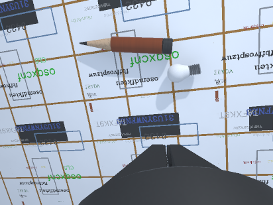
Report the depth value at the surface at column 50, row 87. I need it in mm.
225

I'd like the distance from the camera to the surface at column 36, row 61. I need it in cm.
21.8

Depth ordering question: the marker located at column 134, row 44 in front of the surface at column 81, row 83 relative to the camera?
Yep

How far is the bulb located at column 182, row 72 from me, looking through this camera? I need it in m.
0.166

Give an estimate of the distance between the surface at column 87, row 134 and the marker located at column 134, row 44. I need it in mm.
139

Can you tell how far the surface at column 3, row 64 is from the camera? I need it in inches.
9.0

